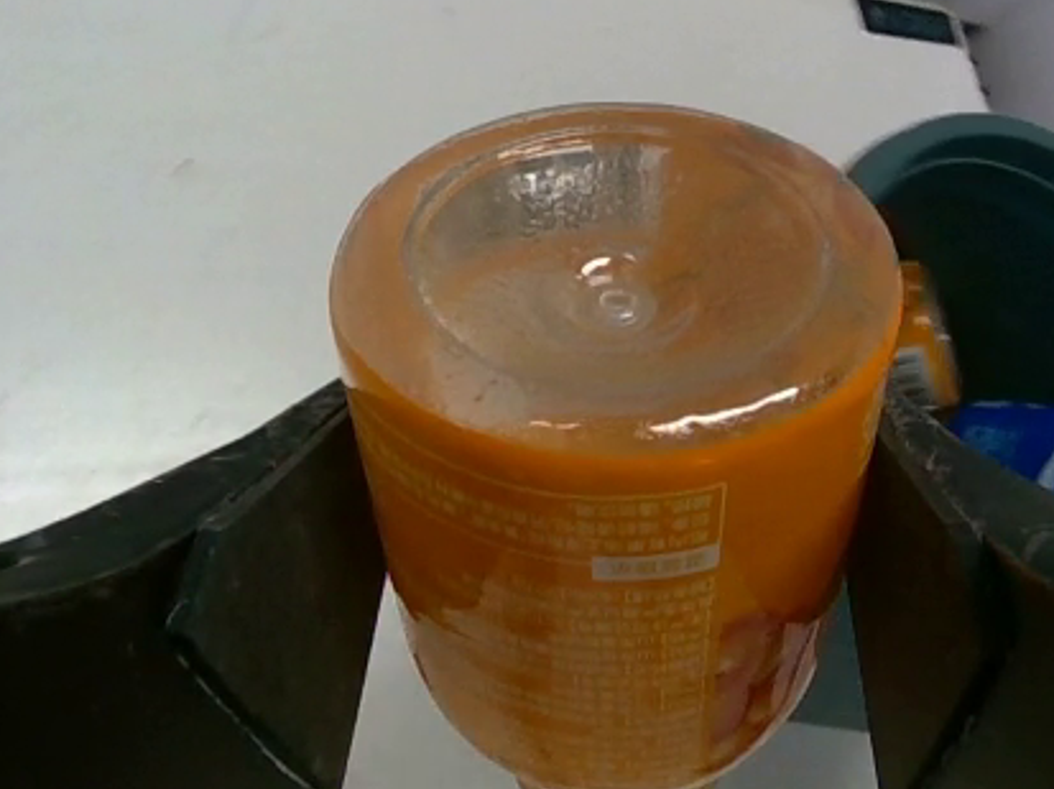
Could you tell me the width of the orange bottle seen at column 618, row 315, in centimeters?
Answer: approximately 5.5 cm
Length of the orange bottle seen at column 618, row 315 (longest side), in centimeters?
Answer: approximately 8.5 cm
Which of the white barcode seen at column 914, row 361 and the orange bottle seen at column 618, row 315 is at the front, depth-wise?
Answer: the orange bottle
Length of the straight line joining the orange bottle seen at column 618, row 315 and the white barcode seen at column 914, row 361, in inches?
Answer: approximately 13.5 in
